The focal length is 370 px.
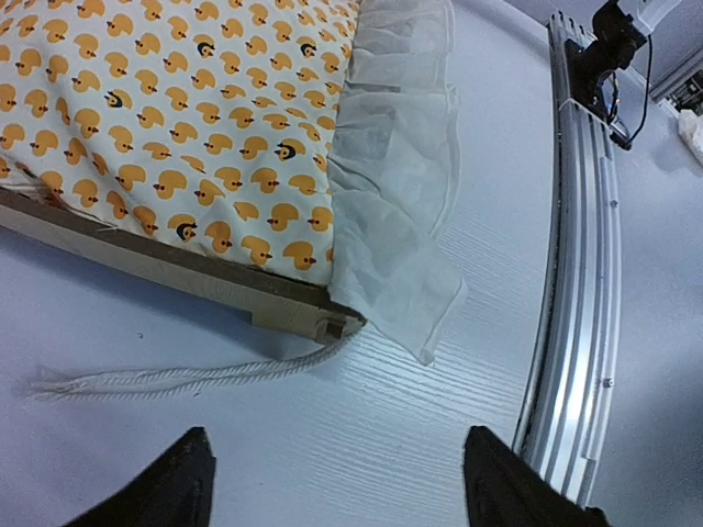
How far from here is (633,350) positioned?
1.143ft

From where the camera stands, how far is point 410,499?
0.259 metres

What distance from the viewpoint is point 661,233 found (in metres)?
0.439

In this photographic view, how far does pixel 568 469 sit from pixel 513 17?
723mm

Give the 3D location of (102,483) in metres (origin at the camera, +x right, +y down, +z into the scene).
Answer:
(-0.184, 0.175, 0.211)

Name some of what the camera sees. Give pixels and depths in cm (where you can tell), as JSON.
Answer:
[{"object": "small light plywood pet bed", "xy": [187, 267], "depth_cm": 19.6}, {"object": "white twisted cord", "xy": [187, 377]}, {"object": "cream orange-patterned cushion", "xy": [165, 121]}, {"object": "bare white counter", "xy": [330, 417], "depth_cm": 26.9}]

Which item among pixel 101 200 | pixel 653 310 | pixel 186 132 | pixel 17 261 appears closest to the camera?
pixel 101 200

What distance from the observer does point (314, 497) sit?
0.805 ft

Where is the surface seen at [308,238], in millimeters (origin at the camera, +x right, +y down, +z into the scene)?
(-17, -10, 198)

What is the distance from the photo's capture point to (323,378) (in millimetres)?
279

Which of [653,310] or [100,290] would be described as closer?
[100,290]

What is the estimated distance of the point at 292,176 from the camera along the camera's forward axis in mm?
207

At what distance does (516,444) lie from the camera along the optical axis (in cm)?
29.2

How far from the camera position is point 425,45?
27.2cm

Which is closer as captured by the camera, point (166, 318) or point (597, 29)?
point (166, 318)

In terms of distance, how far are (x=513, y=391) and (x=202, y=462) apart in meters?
0.311

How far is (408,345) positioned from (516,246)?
0.230 meters

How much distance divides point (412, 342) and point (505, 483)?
0.134m
